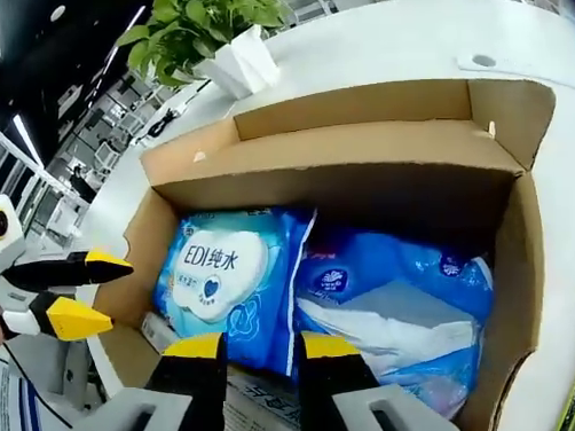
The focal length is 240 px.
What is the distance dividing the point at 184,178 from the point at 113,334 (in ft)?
0.525

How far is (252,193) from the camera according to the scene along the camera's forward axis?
160mm

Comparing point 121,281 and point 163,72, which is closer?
point 121,281

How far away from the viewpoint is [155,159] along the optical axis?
23.1 cm

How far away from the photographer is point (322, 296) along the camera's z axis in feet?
0.402

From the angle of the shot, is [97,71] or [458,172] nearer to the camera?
[458,172]

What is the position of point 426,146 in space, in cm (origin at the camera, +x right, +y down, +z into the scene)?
(7.0, -3.5, 10.3)

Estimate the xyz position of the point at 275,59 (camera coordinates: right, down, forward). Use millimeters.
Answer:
(-22, -435, 568)

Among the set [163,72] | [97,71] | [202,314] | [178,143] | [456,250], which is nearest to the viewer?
[456,250]

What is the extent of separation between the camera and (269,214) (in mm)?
166

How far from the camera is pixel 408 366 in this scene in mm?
77

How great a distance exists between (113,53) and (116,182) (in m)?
5.649

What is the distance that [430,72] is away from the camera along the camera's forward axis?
0.784 ft

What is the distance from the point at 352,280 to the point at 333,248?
2.3 cm

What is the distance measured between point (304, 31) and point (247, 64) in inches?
15.84

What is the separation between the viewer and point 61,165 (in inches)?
145.29

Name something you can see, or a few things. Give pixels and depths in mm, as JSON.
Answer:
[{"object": "blue wipes pack", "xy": [226, 283], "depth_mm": 159}]

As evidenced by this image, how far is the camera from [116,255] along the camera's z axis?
1.387 ft
